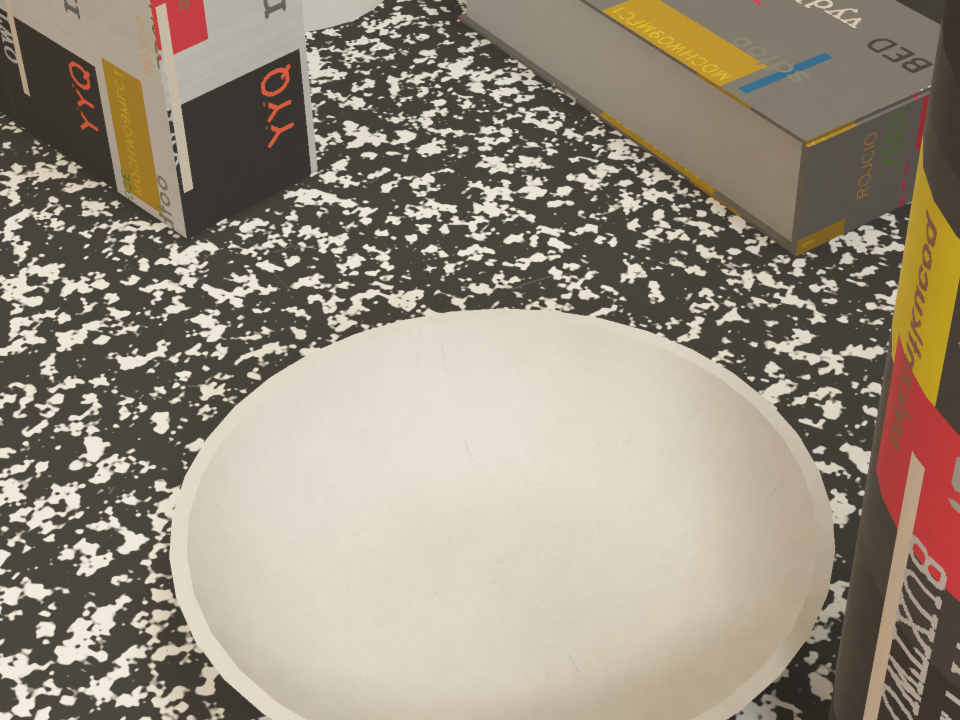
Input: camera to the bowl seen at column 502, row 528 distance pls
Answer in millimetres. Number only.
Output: 341
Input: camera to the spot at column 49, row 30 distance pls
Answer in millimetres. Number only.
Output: 423
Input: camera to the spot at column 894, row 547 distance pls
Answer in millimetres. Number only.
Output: 223
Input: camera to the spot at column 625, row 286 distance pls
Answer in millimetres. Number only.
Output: 405
